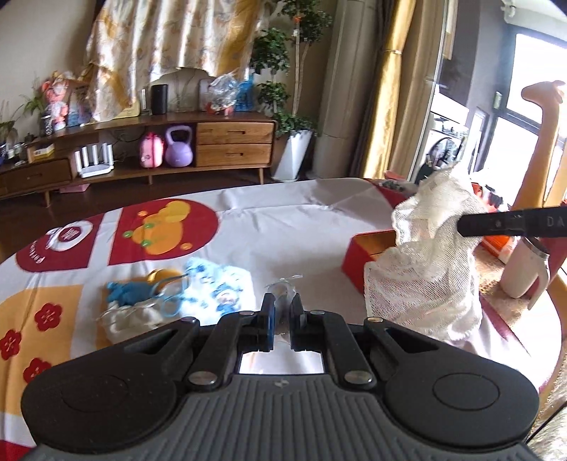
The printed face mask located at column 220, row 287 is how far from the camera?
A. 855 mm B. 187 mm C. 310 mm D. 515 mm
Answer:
C
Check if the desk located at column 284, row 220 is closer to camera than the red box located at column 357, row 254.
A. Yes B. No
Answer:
B
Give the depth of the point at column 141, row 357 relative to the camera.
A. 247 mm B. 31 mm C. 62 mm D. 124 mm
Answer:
C
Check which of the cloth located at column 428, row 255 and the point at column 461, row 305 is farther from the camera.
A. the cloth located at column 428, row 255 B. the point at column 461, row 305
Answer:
A
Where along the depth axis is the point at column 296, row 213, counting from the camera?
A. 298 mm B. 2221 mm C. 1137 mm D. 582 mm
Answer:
D
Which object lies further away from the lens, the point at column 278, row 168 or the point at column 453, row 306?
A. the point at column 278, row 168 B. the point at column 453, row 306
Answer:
A
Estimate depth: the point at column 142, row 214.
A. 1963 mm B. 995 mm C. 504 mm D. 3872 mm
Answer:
C
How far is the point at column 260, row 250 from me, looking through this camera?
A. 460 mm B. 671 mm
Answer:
A
